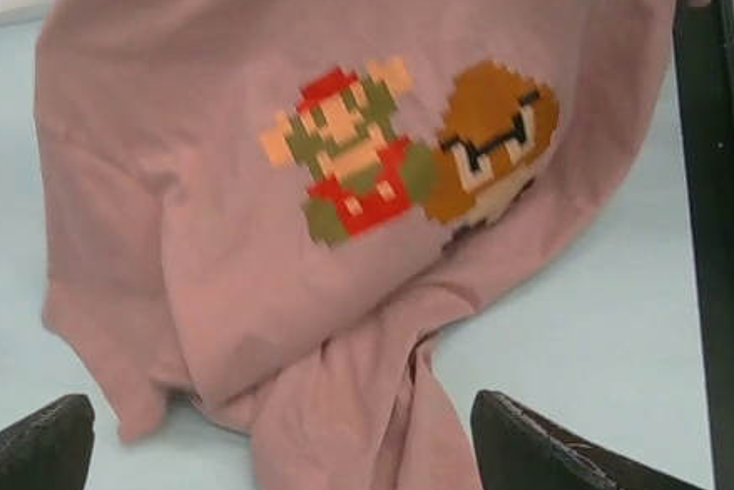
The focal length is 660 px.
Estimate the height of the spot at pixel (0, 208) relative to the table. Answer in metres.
Its height is 0.000 meters.
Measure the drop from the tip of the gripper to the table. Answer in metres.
The tips are 0.282 meters up.
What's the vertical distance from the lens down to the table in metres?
The camera is at 0.420 meters.
